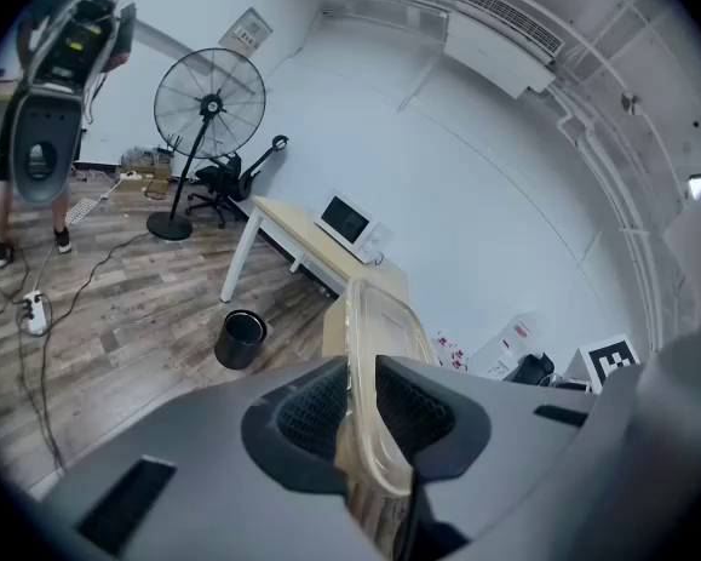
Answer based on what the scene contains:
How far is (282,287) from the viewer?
1.741 meters

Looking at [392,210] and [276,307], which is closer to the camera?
[276,307]

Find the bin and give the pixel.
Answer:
(240,338)

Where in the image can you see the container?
[386,324]

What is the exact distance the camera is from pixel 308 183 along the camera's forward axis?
1880 millimetres

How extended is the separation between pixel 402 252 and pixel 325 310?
0.993m

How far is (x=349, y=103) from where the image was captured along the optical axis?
1528 mm

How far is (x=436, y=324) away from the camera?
6.128 feet

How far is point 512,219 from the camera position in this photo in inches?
56.59

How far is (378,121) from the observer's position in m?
1.526

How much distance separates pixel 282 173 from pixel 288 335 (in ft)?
5.887

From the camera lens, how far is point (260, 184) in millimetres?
2025

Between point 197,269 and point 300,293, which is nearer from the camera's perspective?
point 197,269

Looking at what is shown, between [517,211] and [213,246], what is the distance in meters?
3.038

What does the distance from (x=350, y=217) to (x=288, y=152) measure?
1.567 meters

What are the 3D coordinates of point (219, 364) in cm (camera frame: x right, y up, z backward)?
(-72.4, -47.0, -87.3)

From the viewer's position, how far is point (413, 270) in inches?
71.41

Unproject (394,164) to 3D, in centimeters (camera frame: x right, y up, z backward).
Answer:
(43.0, 117.0, -161.4)

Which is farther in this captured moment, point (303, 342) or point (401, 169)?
point (401, 169)
